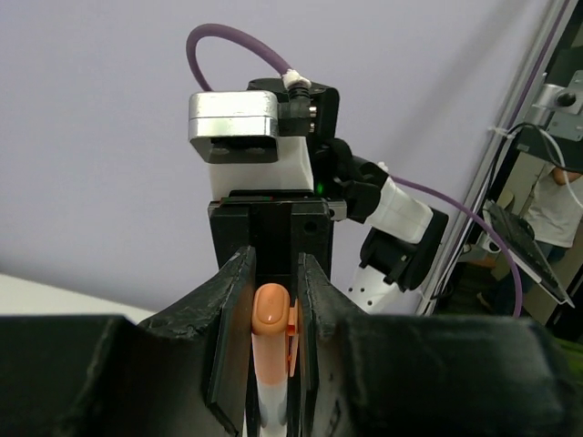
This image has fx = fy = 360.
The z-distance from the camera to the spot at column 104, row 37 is sixty-four centimetres.
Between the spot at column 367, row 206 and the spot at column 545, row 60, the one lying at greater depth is the spot at column 545, row 60.
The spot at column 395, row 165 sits sixty-seven centimetres from the camera.
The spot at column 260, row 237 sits nineteen centimetres from the camera.
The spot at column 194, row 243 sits seventy-eight centimetres from the camera.
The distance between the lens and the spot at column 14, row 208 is seventy-nine centimetres.
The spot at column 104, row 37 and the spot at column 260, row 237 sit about sixty-five centimetres from each other.
